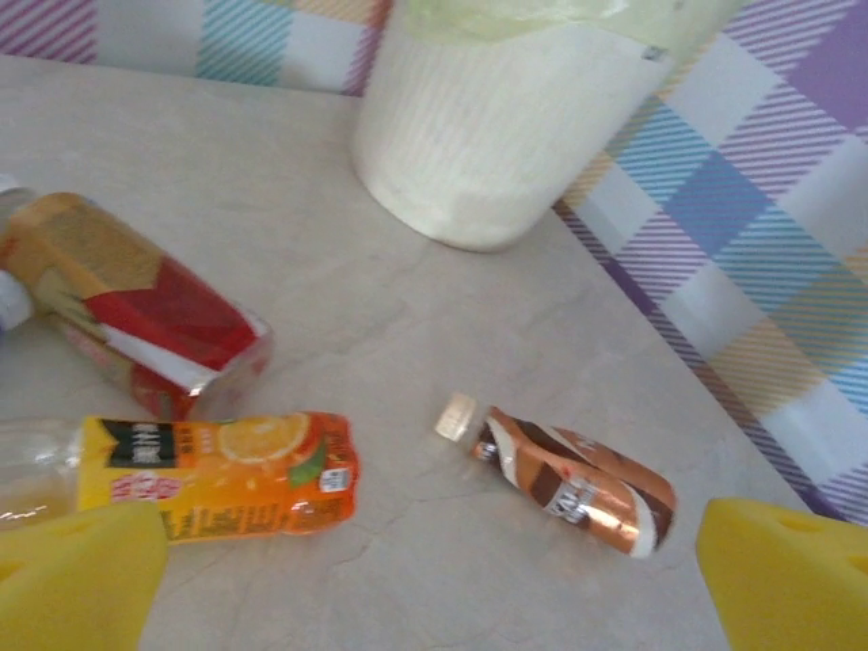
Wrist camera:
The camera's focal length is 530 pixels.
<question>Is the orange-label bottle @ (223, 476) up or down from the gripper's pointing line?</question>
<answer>Go down.</answer>
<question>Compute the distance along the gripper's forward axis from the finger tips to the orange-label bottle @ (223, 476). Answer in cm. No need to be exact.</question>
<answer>11 cm along the approach axis.</answer>
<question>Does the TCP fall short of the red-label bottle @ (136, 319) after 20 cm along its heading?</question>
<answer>no</answer>
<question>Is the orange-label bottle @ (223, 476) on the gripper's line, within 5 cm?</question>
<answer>no</answer>
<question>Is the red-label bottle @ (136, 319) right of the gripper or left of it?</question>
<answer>It's left for the red-label bottle @ (136, 319).</answer>
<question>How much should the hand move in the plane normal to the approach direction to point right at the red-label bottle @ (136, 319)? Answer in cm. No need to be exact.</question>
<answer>You'd move 14 cm left and 4 cm down.</answer>
